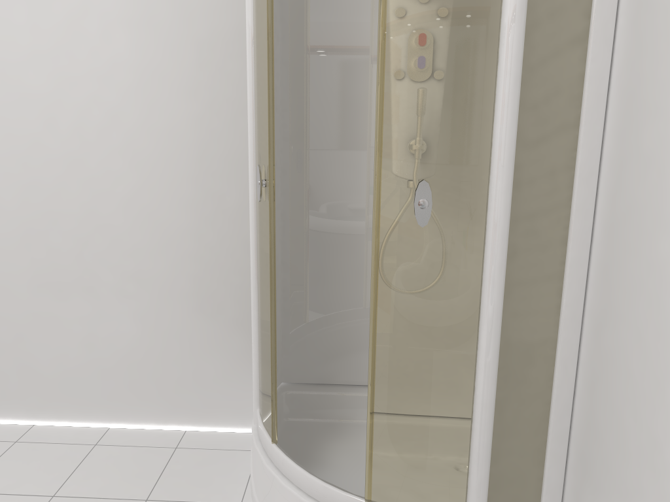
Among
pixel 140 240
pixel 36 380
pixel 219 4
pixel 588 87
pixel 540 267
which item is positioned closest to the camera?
pixel 588 87

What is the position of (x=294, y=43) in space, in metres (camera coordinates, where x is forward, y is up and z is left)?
(2.11, 0.76, 0.15)

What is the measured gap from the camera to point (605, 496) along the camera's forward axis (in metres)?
1.26

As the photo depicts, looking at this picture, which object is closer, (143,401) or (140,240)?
(140,240)

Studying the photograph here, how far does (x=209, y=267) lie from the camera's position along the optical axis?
2334 mm

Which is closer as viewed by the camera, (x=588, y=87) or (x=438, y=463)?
(x=588, y=87)

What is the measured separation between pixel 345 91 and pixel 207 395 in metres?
1.37

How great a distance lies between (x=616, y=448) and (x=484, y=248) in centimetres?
50

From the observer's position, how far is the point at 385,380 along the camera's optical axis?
1467 millimetres

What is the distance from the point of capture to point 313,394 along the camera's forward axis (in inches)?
92.1

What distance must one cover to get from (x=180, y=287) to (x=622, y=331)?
168 cm

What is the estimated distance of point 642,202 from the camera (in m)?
1.13

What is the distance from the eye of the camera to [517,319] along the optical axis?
4.56ft

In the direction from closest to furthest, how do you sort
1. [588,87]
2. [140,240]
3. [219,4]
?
[588,87] → [219,4] → [140,240]

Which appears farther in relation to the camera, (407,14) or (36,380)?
(36,380)

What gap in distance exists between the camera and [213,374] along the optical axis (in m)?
2.44

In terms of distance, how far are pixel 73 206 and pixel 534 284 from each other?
1.79 metres

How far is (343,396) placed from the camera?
2.34 metres

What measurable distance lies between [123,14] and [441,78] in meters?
1.41

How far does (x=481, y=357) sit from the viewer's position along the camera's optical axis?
1.39 meters

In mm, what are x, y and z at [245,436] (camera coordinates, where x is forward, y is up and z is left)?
(2442, -783, 379)

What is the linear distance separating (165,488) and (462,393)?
1.25 m

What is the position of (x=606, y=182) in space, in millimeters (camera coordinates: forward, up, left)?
(1295, 153, -607)
